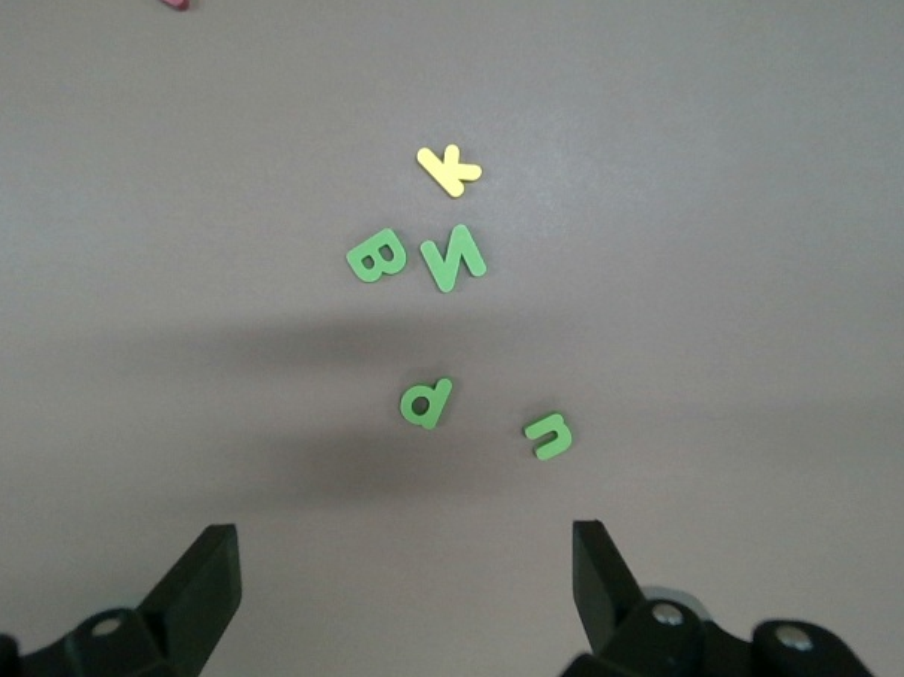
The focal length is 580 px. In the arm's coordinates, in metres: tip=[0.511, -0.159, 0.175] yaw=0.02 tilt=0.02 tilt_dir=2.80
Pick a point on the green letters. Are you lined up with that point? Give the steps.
Green letters: at (439, 400)
Going straight down, the gripper lands at: (429, 391)
Offset right in the picture ≈ 0.006 m
Offset up in the picture ≈ -0.006 m
Picture right, in the arm's axes = (cos(yaw), sin(yaw)) = (cos(0.02), sin(0.02)) = (1.000, 0.020)
Picture up, in the arm's axes = (-sin(yaw), cos(yaw)) = (-0.020, 1.000)
Move = offset right × picture right + offset up × picture up = 0.006 × (1.000, 0.020) + (-0.006) × (-0.020, 1.000) = (0.006, -0.006) m
New position = tip + move = (0.511, -0.159) + (0.006, -0.006) = (0.517, -0.165) m
Length of the move = √(0.006² + (-0.006)²) = 0.008 m
Lined up (within 0.02 m)? 0.008 < 0.02, so yes
